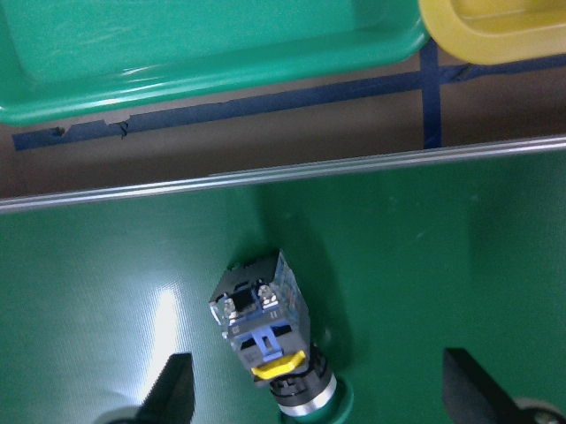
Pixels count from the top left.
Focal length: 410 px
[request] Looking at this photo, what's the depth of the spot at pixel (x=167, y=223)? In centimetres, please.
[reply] 18.8cm from the camera.
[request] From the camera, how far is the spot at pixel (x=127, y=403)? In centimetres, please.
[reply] Maybe 21.7cm.
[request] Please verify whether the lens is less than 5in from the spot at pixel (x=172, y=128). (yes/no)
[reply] No.
